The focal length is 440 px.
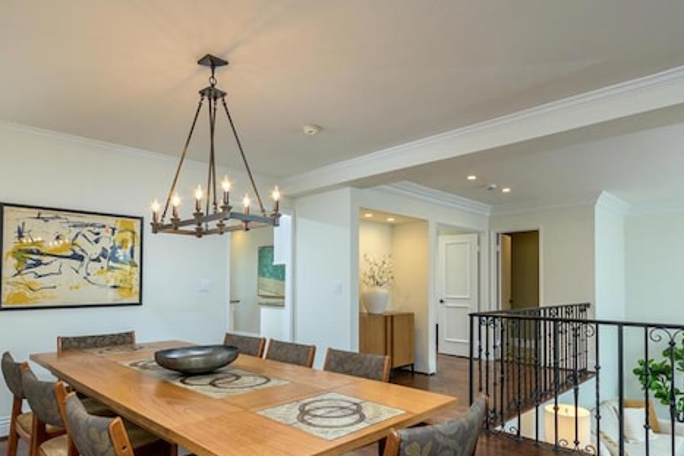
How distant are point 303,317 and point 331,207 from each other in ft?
4.30

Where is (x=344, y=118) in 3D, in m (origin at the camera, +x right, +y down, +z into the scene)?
(0.02, -0.81, 3.39)

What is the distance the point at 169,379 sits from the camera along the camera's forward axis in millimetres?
2249

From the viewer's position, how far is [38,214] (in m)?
3.62

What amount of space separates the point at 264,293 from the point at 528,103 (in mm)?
4974

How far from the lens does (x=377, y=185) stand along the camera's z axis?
480 cm

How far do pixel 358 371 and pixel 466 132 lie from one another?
83.4 inches

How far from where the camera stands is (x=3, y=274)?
135 inches

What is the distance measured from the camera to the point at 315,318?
497 cm

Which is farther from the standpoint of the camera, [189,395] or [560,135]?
[560,135]

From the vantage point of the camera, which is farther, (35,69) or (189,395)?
(35,69)

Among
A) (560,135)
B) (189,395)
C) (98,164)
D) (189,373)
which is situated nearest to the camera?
(189,395)

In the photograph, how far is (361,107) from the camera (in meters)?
3.20

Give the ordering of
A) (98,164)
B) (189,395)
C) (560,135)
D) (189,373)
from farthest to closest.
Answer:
(98,164) → (560,135) → (189,373) → (189,395)

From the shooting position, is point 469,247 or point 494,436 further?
point 469,247

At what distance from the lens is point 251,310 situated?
713 centimetres

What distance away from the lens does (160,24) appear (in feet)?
7.26

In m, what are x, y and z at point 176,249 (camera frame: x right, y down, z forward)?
(-1.62, 0.23, 4.37)

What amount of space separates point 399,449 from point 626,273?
23.9 ft

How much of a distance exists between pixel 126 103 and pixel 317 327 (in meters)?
2.93

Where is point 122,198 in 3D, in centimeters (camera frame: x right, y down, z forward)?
(-199, -25, 410)

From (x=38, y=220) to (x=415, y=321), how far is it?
446cm

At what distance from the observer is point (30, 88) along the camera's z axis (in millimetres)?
2927
